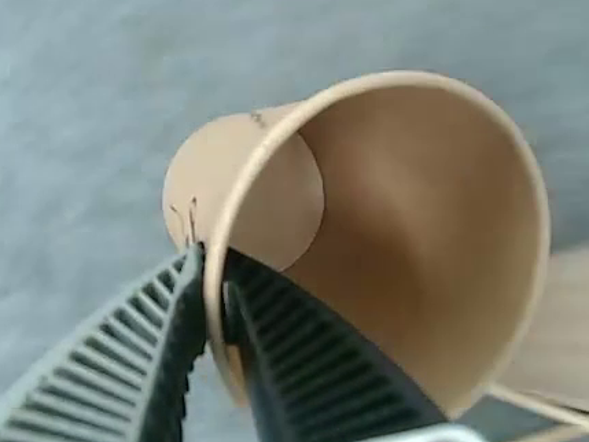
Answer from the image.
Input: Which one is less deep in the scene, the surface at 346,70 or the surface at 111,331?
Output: the surface at 111,331
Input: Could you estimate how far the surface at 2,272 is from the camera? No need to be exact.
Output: 30 cm
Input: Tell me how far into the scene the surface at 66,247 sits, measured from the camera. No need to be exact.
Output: 30 cm
